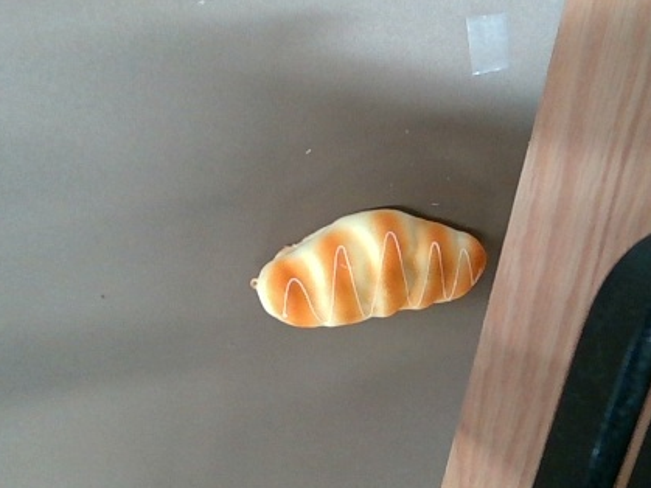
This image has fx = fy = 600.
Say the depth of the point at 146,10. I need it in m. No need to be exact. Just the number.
0.31

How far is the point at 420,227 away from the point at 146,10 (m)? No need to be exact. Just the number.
0.17

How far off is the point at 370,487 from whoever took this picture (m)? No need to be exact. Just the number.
0.40

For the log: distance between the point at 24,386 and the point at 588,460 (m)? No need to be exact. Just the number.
0.33

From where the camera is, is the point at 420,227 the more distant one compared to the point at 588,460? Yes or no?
yes

